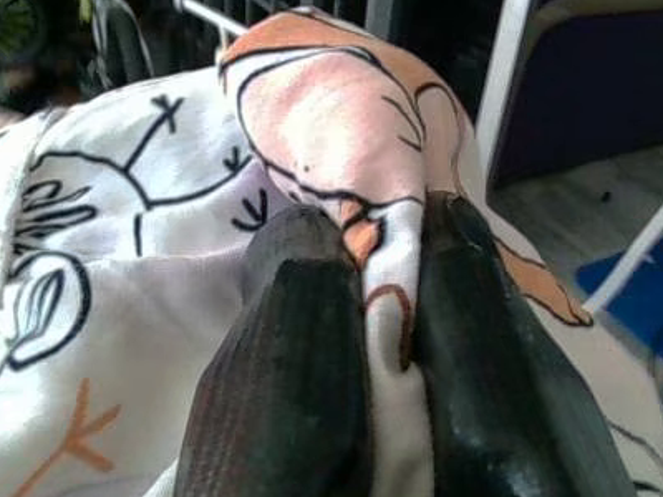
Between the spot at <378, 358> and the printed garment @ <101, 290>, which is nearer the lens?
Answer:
spot at <378, 358>
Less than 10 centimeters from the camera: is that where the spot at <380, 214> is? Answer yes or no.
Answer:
yes
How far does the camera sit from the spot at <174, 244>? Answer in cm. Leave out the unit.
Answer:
11.1
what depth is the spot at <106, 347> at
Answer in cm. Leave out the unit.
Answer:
9.6
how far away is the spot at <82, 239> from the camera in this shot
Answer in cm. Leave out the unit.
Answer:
11.3
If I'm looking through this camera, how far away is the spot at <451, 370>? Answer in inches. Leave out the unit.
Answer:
2.5
